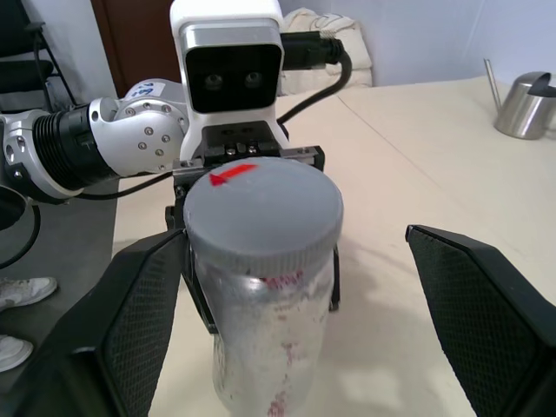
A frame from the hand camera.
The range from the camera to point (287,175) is 109 millimeters.
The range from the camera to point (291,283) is 89 millimeters.
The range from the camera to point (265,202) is 97 millimeters.
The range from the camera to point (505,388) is 63 millimeters.
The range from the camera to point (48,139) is 224 millimeters.
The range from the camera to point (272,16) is 134 millimeters.
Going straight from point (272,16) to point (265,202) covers 83 millimeters.
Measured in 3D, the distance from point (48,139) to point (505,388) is 261 millimeters.
